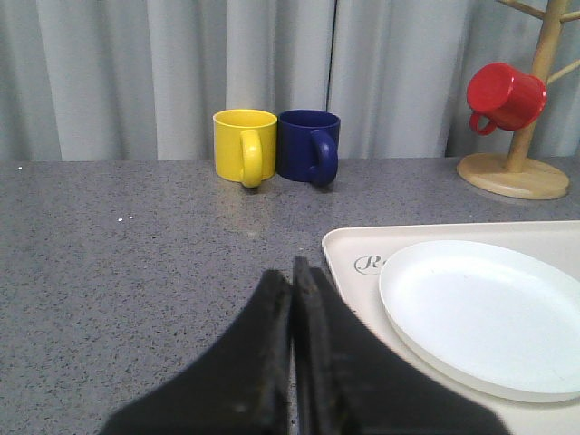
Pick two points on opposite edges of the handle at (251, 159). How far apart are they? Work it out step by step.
Real span ~ 7.4 cm
Opposite edges: (251, 130), (251, 187)
Span in the image = 187 - 130 = 57 px
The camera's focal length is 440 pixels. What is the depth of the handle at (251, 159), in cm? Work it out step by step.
Depth = focal length * real span / span in the image = 440 * 7.4 / 57 = 57.1 cm
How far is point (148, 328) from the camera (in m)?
0.356
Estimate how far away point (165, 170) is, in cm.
64.5
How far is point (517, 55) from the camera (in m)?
0.672
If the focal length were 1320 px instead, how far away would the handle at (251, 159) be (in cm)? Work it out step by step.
Depth = focal length * real span / span in the image = 1320 * 7.4 / 57 = 171.4 cm
